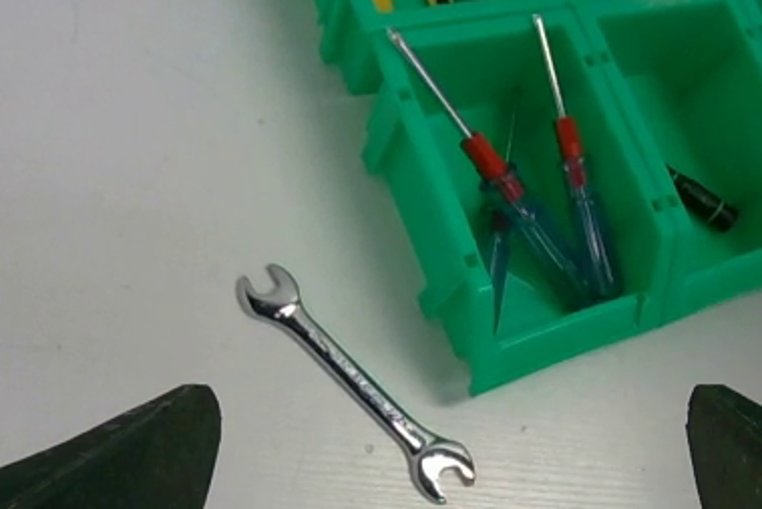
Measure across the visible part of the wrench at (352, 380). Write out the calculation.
True span ≈ 12.9 cm
Edge pixels: (267, 294), (444, 472)
Span in the image = sqrt((444 - 267)^2 + (472 - 294)^2) = 251 px
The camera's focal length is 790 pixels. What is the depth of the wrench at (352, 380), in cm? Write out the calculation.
Depth = focal length * true span / span in the image = 790 * 12.9 / 251 = 40.6 cm
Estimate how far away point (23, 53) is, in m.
0.399
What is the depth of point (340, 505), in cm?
38.6
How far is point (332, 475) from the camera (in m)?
0.389
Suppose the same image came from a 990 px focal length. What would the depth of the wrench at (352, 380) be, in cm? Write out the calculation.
Depth = focal length * true span / span in the image = 990 * 12.9 / 251 = 50.9 cm
